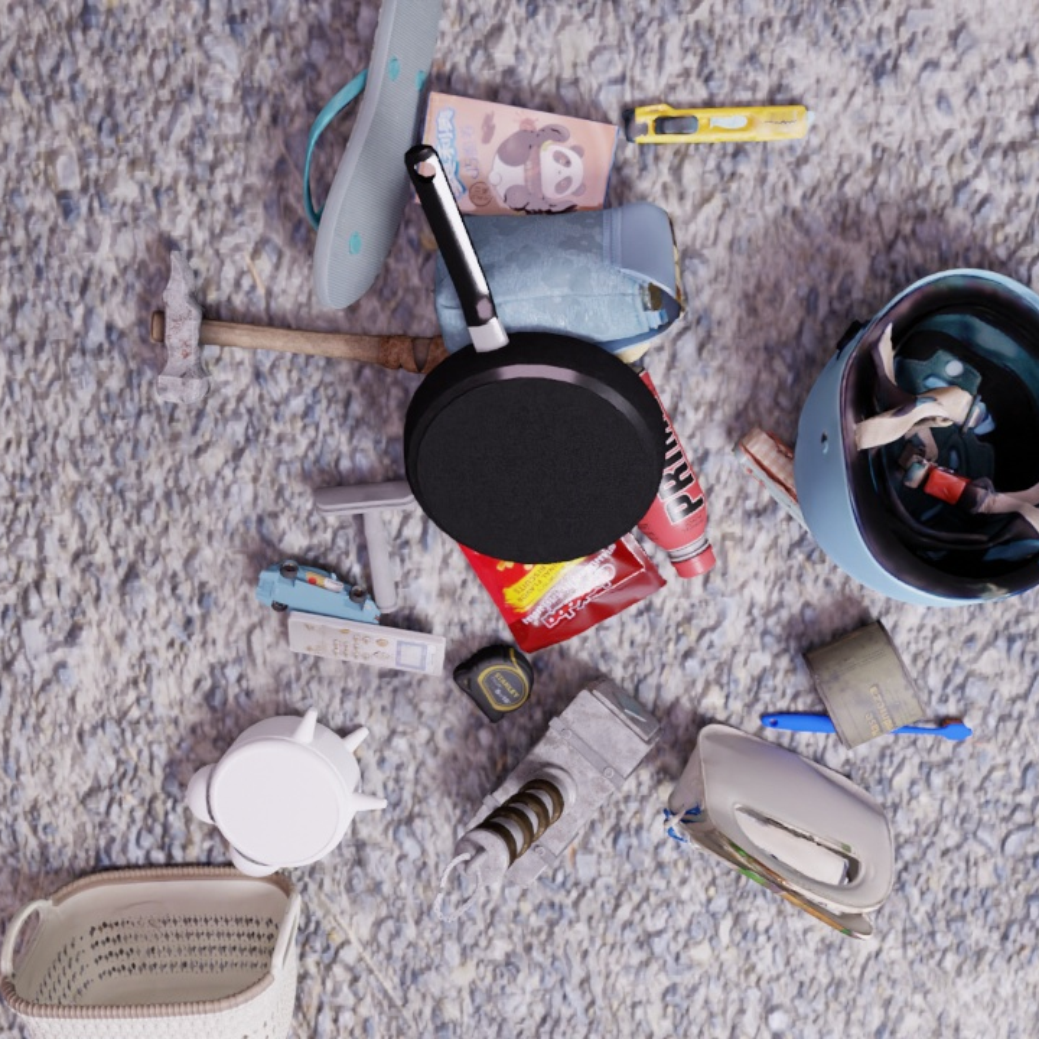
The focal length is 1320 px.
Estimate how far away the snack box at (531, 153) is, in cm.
104.9
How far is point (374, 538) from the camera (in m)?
1.10
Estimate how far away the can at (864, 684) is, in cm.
111.3
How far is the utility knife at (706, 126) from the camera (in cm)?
104.6
